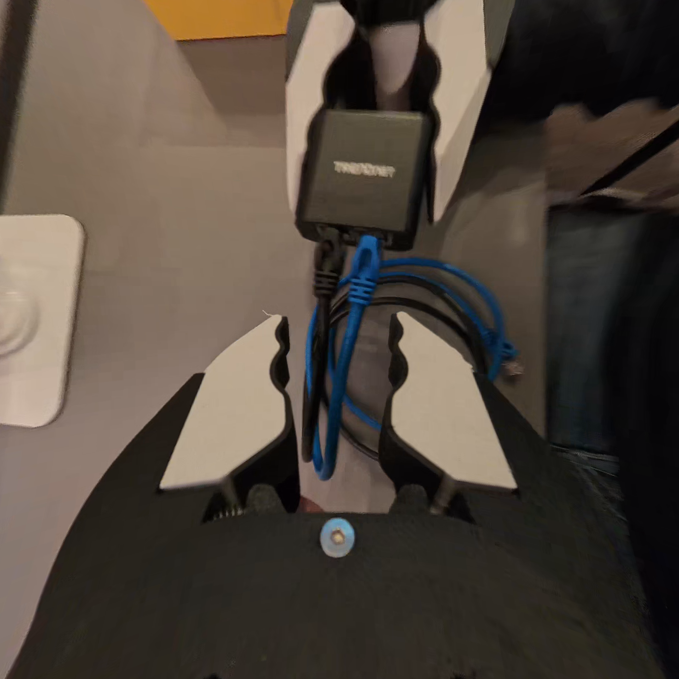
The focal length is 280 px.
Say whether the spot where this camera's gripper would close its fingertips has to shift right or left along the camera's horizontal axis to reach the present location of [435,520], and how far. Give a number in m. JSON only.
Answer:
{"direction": "right", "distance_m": 0.017}

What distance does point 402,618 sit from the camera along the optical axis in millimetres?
40

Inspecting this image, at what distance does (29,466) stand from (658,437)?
1.778 feet

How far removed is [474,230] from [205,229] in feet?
0.834

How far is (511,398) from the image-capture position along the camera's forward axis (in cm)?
22.9

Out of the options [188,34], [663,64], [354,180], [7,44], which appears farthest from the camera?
[7,44]

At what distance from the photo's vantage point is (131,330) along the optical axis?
28.9 cm

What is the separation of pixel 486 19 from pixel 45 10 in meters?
0.541

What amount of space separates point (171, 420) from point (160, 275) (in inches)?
10.60

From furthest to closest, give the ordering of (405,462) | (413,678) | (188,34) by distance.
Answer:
(188,34)
(405,462)
(413,678)

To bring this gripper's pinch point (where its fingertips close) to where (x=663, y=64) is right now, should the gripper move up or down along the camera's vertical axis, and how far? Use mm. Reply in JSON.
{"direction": "up", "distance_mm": 178}

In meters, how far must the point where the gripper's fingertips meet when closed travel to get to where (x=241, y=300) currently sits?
0.164

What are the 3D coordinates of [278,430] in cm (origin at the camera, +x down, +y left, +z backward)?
(2.3, 1.5, -7.2)

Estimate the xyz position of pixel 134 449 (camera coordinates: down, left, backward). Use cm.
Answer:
(2.6, 4.9, -6.8)

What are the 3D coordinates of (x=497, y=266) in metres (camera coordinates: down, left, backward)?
(-0.061, -0.133, -0.240)

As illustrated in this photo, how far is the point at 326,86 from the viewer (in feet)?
0.447

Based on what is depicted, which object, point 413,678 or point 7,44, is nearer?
point 413,678

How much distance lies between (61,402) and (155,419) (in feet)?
1.069

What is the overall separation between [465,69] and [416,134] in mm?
37

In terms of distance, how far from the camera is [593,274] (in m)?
0.248

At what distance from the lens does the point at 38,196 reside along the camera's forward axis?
322 millimetres

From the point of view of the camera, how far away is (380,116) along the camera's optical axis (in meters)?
0.118

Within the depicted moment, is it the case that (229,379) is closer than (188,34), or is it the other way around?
(229,379)

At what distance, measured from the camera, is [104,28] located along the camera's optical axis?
328mm

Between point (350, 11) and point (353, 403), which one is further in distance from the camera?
point (353, 403)

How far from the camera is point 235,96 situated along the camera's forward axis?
29.4cm

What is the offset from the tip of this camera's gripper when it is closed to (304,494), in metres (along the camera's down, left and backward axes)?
(0.145, 0.031, -0.105)
